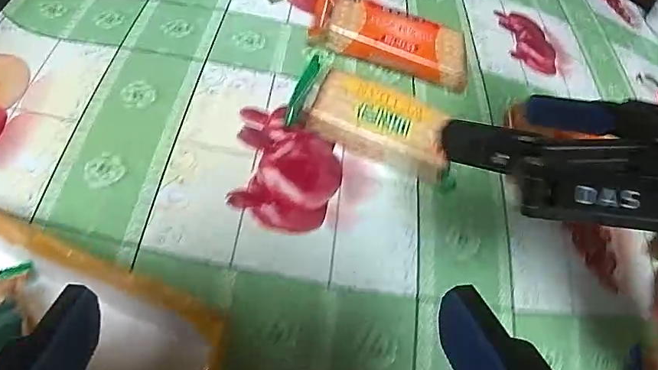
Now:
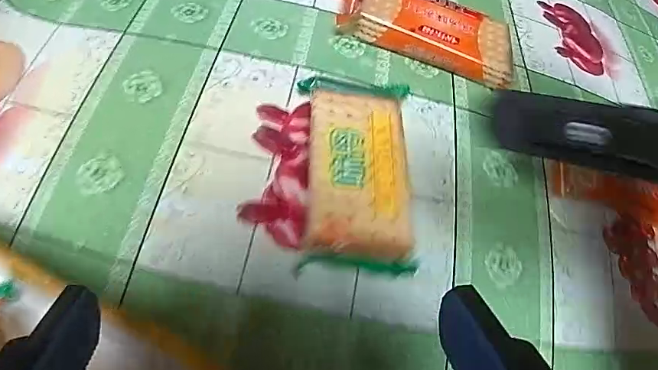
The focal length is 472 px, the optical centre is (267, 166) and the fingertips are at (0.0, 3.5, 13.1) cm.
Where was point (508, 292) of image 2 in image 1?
[467, 263]
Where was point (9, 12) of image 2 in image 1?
[13, 29]
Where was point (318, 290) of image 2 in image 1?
[300, 262]
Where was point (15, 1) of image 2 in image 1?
[18, 19]
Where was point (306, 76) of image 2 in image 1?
[282, 82]
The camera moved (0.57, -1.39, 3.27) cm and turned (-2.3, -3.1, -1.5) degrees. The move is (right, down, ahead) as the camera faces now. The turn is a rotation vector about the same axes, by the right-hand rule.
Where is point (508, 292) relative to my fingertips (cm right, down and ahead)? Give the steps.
In image 1: (467, 263)
Lens distortion: too large to triangulate
Depth by eye: about 19.8 cm
Right of the camera: about 11.5 cm
Down from the camera: about 6.0 cm
Offset = (right, down, depth) - fingertips = (11.5, 6.0, 19.8) - (0.0, 3.5, 13.1) = (11.5, 2.5, 6.7) cm
Between the fingers? no
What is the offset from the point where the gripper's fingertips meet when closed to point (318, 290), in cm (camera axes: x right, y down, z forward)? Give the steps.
In image 1: (300, 262)
Lens distortion: small
Without the rotation = (300, 262) rotated by (2.3, 3.1, 1.5) degrees = (323, 244)
Parallax in y = 244 - 290 = -46 px
Pixels from centre = 244 - 166 = 78 px
Depth = (focal length * move down - pixels from centre * move ahead) / parallax = (472 * (-1.39) - 78 * 3.27) / (-46) = (-656.08 - 255.06) / (-46) = -911.14 / (-46) = 19.8 cm
Right of the camera = (x - centre x) * depth / focal length = (318 - 267) * 19.8 / 472 = 2.1 cm
Down from the camera = (y - centre y) * depth / focal length = (290 - 166) * 19.8 / 472 = 5.2 cm
Offset = (right, down, depth) - fingertips = (2.1, 5.2, 19.8) - (0.0, 3.5, 13.1) = (2.1, 1.7, 6.7) cm
Between the fingers? no
